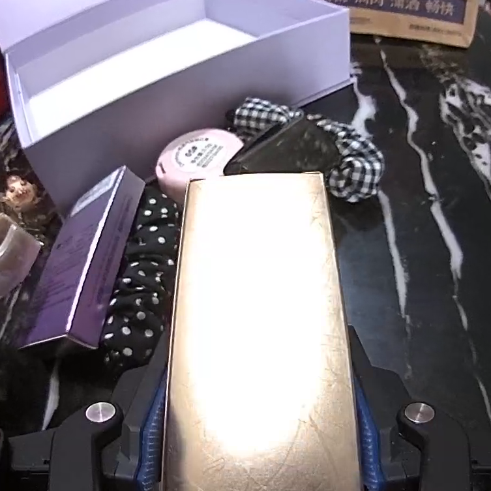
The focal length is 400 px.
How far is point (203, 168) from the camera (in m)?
0.20
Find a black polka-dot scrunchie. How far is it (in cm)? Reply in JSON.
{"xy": [138, 298], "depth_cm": 14.8}
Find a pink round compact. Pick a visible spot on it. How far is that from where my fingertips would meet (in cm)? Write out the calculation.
Where the fingertips would meet: pixel (264, 339), depth ≈ 12.9 cm
Pink round compact: pixel (199, 156), depth ≈ 20.7 cm
Forward = object depth − fingertip depth = 20.7 − 12.9 = 7.8 cm
Right of the fingertips ≈ -3.3 cm
Down from the fingertips ≈ -7.4 cm
Distance = √(forward² + right² + down²) = √(7.8² + (-3.3)² + (-7.4)²) = 11.2 cm
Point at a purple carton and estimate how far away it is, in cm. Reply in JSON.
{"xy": [90, 267], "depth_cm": 14.9}
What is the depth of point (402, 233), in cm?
18.7
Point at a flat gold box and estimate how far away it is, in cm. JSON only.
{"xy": [263, 330], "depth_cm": 9.6}
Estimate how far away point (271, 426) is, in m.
0.08
